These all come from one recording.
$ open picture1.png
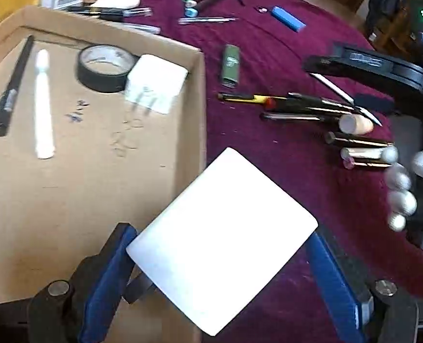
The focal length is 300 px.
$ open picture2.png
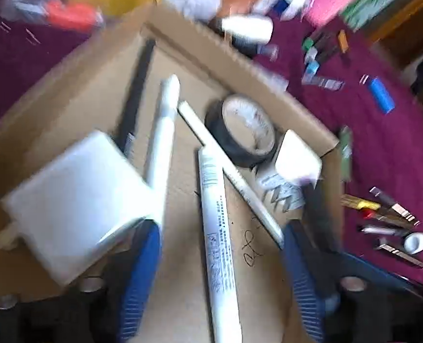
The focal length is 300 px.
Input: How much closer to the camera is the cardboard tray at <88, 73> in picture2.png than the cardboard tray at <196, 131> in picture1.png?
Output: 4.6 centimeters.
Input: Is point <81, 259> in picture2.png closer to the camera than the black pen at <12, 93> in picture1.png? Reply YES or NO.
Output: YES.
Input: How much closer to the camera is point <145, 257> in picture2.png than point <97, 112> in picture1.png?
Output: 13.5 centimeters.
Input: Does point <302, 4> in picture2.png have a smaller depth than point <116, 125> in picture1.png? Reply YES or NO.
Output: NO.
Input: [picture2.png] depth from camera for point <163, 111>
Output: 19.6 centimeters.
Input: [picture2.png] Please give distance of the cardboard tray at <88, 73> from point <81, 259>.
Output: 11.6 centimeters.
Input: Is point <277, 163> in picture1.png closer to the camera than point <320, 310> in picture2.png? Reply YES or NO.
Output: NO.
